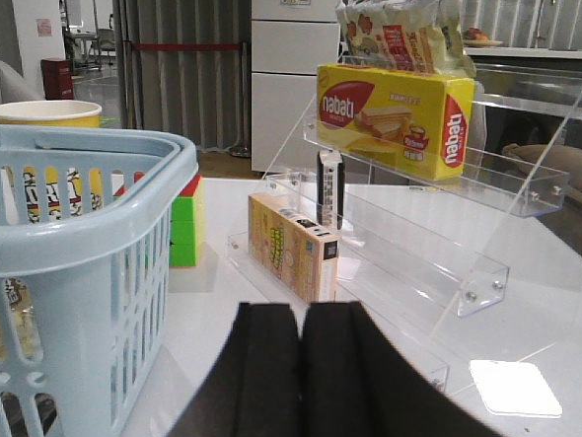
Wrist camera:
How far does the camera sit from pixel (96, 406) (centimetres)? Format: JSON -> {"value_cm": 29.3}
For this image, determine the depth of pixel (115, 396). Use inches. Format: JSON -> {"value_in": 12.5}
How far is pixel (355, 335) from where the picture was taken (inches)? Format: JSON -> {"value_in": 3.9}
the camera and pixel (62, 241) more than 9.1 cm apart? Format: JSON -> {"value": true}
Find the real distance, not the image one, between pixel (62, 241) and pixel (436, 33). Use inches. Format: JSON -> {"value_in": 15.2}
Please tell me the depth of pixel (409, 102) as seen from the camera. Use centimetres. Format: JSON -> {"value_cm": 44.9}
